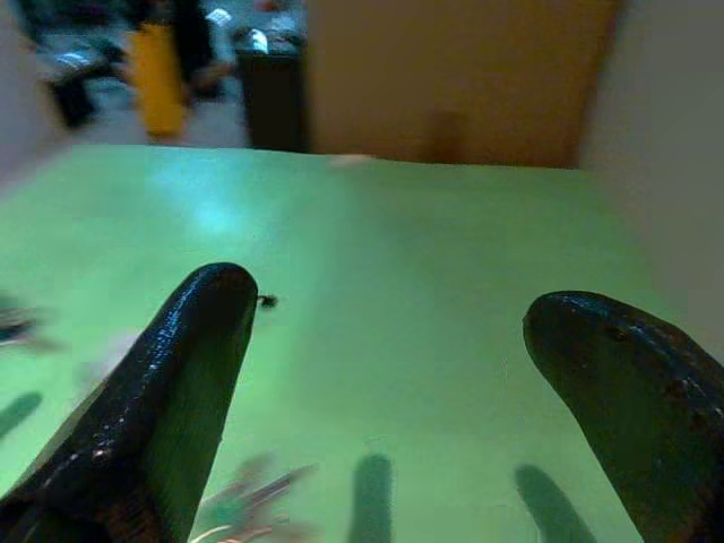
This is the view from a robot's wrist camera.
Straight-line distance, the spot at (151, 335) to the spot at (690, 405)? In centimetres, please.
7.9 cm
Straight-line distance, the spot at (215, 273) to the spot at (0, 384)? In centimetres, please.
28.3 cm
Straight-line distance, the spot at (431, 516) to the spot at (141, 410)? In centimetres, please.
20.1 cm
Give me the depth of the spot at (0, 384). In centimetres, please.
28.4 cm
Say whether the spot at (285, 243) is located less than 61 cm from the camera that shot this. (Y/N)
Y
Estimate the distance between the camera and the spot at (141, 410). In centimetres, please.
6.0 cm
